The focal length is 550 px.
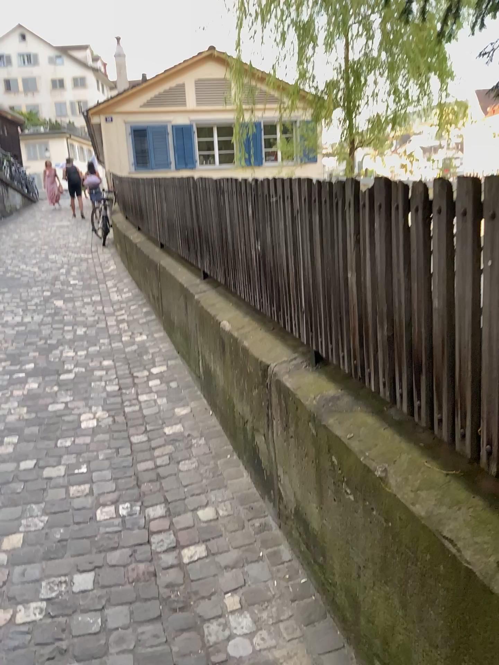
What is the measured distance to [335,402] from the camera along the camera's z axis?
1.72m

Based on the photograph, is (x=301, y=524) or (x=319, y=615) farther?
(x=301, y=524)

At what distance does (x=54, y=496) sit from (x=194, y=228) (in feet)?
5.96

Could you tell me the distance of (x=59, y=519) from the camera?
2373 mm

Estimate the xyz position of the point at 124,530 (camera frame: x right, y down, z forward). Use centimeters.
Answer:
(-52, 83, 231)

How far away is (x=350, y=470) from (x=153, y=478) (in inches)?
56.1

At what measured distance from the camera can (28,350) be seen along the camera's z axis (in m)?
4.52

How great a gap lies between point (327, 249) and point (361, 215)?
0.25 m

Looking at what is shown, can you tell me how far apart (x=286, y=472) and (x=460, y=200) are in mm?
1325

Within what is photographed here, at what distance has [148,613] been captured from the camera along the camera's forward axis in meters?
1.89

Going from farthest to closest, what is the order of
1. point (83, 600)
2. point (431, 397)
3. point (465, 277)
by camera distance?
1. point (83, 600)
2. point (431, 397)
3. point (465, 277)

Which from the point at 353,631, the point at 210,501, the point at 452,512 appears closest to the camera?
the point at 452,512

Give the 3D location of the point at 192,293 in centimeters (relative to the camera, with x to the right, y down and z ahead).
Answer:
(-37, -24, 357)

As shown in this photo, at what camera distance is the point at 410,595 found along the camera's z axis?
127cm

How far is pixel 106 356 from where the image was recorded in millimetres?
4348

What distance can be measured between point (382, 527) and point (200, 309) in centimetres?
212

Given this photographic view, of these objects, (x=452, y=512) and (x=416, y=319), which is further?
(x=416, y=319)

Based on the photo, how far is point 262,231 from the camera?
229cm

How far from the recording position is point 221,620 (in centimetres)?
185

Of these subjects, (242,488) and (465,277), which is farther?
(242,488)

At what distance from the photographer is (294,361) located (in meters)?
2.10

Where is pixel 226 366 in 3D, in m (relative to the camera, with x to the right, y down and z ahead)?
(-0.12, 0.18, 2.76)

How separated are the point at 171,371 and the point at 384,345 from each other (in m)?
2.68
